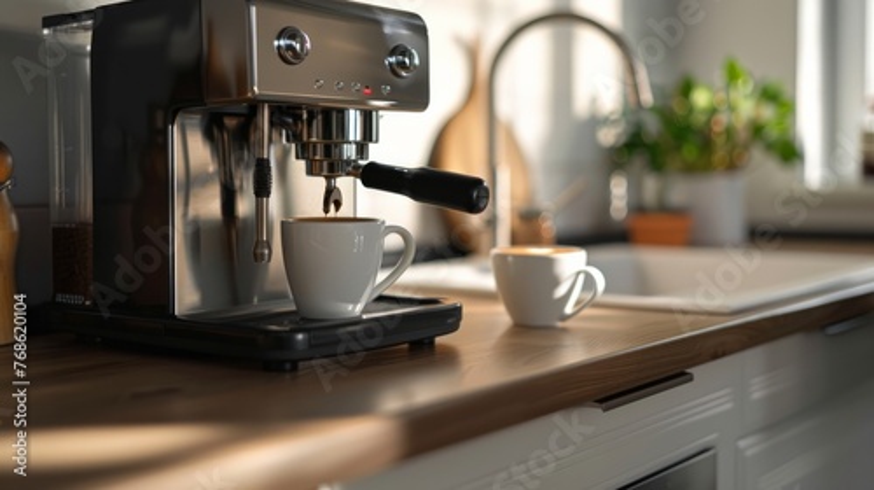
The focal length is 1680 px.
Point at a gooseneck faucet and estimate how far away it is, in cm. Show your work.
Pixel: (500, 168)
Edge pixels: (492, 244), (605, 27)
Size in pixels = sqrt((605 - 492)^2 + (244 - 27)^2) = 245 px
Real size ≈ 28.6 cm
Distance = focal length * real size / size in pixels = 1680 * 28.6 / 245 = 196.1 cm
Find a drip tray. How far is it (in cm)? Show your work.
Pixel: (273, 331)
Edge pixels: (60, 328), (458, 324)
Size in pixels = sqrt((458 - 60)^2 + (328 - 324)^2) = 398 px
Real size ≈ 31.7 cm
Distance = focal length * real size / size in pixels = 1680 * 31.7 / 398 = 133.8 cm
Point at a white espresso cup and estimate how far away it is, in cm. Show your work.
Pixel: (338, 263)
Edge pixels: (285, 273), (415, 247)
Size in pixels = sqrt((415 - 285)^2 + (273 - 247)^2) = 133 px
Real size ≈ 10.8 cm
Distance = focal length * real size / size in pixels = 1680 * 10.8 / 133 = 136.4 cm
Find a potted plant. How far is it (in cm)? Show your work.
Pixel: (708, 146)
Edge pixels: (630, 221), (778, 83)
Size in pixels = sqrt((778 - 630)^2 + (221 - 83)^2) = 202 px
Real size ≈ 29.3 cm
Distance = focal length * real size / size in pixels = 1680 * 29.3 / 202 = 243.7 cm
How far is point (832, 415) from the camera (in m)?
1.782
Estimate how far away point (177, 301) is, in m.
1.361
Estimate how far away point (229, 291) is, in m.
1.396
